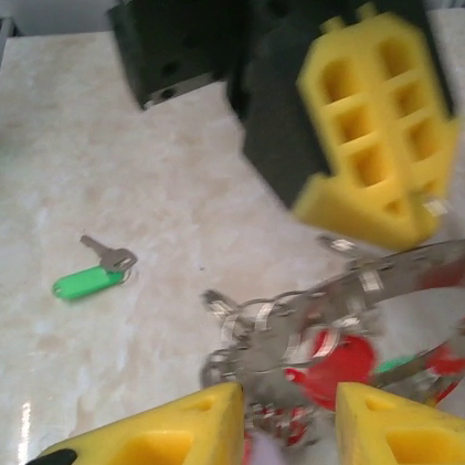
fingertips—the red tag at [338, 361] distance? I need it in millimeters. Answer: approx 45 mm
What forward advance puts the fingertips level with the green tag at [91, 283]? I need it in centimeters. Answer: Estimated 19.9 cm.
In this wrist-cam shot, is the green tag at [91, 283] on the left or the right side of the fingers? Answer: My answer: left.
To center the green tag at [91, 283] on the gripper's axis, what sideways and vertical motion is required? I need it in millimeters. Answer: You'd move 142 mm left and 91 mm down.
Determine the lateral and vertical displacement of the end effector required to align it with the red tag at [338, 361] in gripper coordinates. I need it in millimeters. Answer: It's 15 mm right and 21 mm down.
